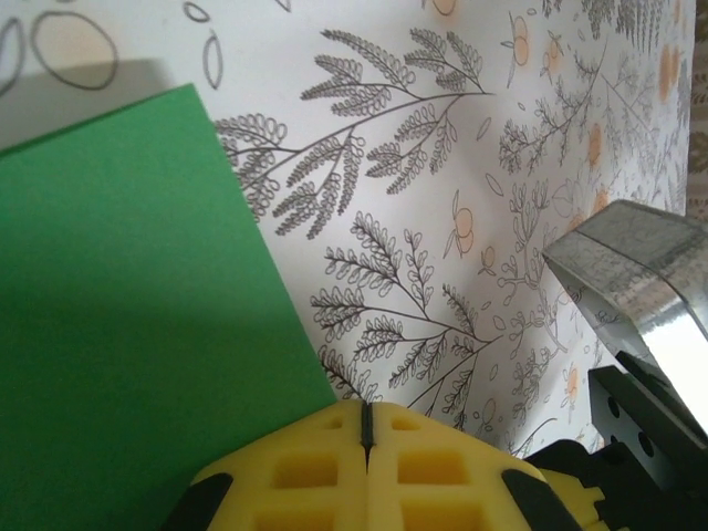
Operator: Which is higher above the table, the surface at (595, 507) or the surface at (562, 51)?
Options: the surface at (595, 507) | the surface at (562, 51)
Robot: the surface at (595, 507)
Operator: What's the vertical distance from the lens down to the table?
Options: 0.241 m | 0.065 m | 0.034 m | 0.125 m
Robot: 0.065 m
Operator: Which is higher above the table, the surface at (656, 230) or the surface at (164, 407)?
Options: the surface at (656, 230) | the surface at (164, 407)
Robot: the surface at (656, 230)
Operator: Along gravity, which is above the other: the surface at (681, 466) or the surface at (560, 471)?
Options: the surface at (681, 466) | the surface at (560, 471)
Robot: the surface at (681, 466)
